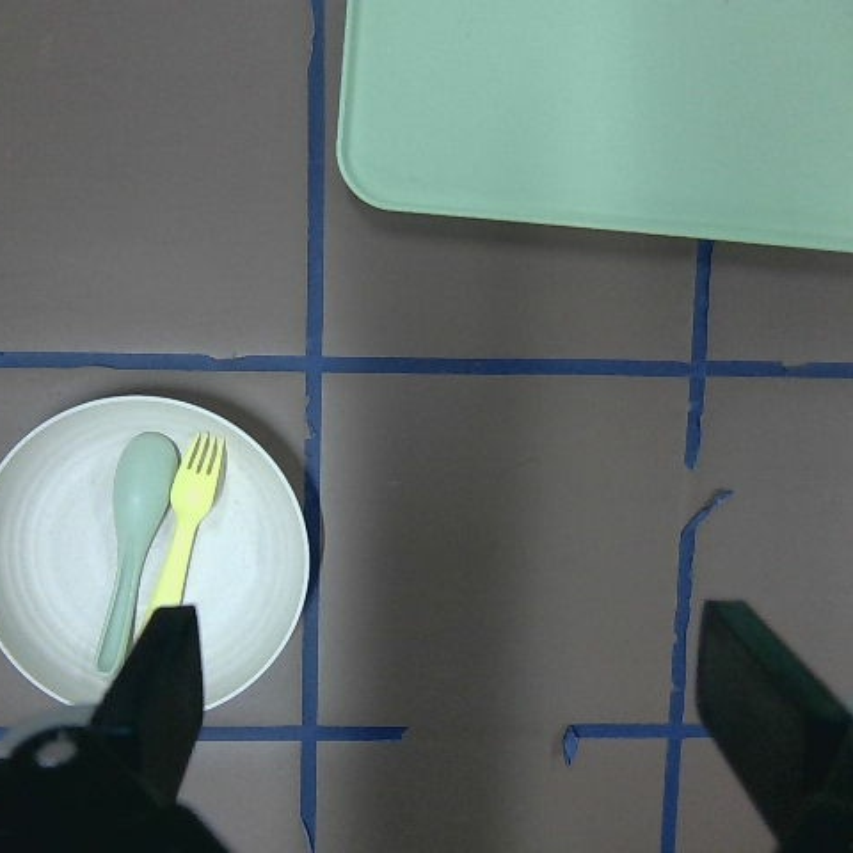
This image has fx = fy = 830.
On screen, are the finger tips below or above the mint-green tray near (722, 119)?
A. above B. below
B
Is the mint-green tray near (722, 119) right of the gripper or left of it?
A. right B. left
A
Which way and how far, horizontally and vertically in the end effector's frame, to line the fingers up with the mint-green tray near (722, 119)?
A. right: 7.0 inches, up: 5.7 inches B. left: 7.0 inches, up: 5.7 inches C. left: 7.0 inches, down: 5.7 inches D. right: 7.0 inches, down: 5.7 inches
A
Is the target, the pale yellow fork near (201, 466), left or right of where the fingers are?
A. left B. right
A
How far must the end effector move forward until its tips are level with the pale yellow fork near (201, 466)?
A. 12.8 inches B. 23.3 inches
A
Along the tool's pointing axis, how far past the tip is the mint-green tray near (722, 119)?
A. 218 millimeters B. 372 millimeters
B
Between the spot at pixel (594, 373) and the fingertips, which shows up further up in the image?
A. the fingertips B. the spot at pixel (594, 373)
B
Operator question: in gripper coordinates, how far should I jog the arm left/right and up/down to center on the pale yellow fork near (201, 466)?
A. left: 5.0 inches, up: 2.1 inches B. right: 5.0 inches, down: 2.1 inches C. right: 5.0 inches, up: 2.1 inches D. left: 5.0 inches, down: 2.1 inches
D
